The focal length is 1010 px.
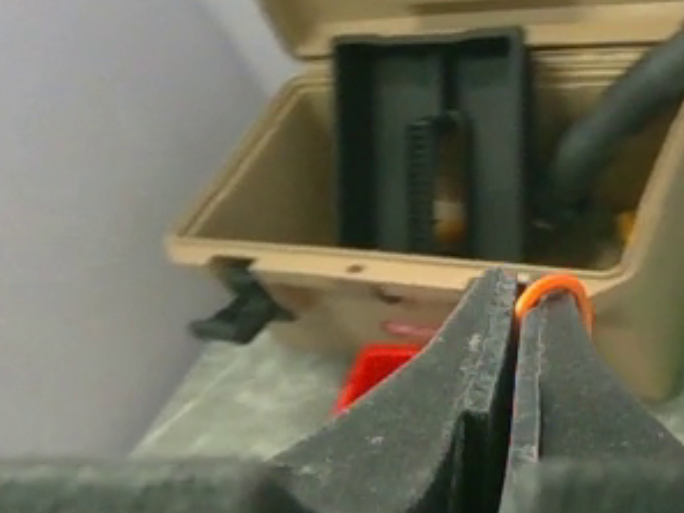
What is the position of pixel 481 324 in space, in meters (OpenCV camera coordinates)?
(0.016, 0.008, 0.117)

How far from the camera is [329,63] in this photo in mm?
925

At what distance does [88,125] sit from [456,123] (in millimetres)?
357

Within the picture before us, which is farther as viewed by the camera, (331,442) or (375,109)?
(375,109)

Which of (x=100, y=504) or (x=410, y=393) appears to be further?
(x=410, y=393)

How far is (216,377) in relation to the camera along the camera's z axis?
1.049 m

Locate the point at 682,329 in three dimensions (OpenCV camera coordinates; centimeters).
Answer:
(27.1, 6.0, 77.2)

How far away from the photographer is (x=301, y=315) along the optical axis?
0.920 metres

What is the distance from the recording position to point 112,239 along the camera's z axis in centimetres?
103.8

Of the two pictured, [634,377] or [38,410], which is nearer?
[634,377]

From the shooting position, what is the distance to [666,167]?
0.700 meters

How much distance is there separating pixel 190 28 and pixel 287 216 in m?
0.235

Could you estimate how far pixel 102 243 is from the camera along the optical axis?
3.379ft

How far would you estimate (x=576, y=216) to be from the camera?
864mm

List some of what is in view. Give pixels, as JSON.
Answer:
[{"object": "strand", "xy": [558, 278]}]

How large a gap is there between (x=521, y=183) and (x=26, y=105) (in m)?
0.452

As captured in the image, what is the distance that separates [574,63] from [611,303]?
0.835 feet

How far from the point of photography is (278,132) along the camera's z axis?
99.6cm
